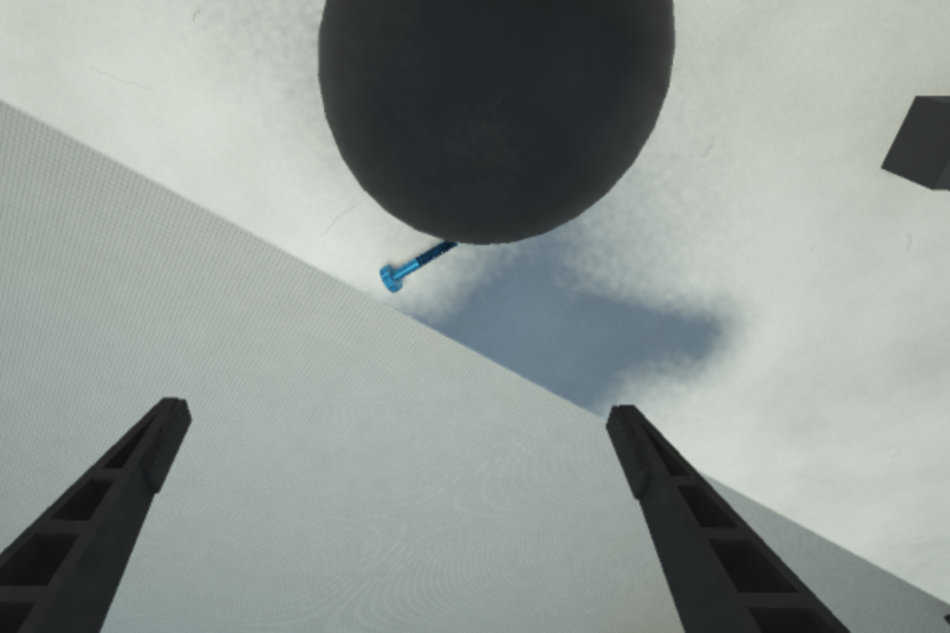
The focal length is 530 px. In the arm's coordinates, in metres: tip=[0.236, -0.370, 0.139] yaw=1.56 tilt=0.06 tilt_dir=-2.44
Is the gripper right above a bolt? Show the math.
Bolt: at (412, 266)
Where the gripper would land: (410, 268)
Offset right in the picture ≈ 0.000 m
Offset up in the picture ≈ 0.005 m
Picture right, in the arm's axes = (cos(yaw), sin(yaw)) = (cos(1.56), sin(1.56)) = (0.011, 1.000)
Picture up, in the arm's axes = (-sin(yaw), cos(yaw)) = (-1.000, 0.011)
Move = offset right × picture right + offset up × picture up = 0.000 × (0.011, 1.000) + 0.005 × (-1.000, 0.011) = (-0.005, 0.000) m
Target = tip + move = (0.236, -0.370) + (-0.005, 0.000) = (0.231, -0.370) m
Length of the move = √((-0.005)² + 0.000²) = 0.005 m
Lined up (within 0.02 m)? 0.005 < 0.02, so yes
